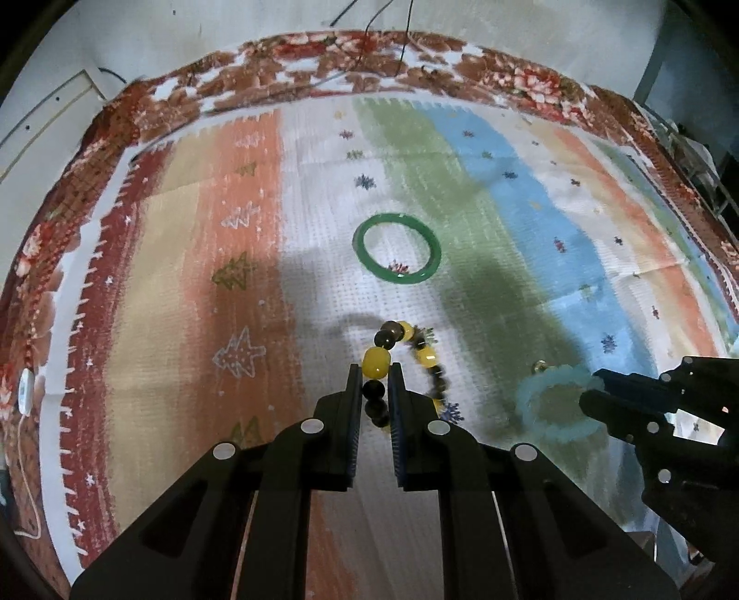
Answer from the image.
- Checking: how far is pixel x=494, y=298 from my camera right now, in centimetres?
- ~22.3 centimetres
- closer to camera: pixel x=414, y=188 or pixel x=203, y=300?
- pixel x=203, y=300
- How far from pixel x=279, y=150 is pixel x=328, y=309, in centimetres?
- ~23.3 centimetres
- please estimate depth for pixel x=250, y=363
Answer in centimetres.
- ~18.0 centimetres
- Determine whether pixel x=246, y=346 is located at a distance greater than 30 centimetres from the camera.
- no
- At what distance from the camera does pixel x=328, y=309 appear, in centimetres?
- ~20.4 centimetres
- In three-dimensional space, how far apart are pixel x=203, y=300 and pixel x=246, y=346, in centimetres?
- ~5.9 centimetres
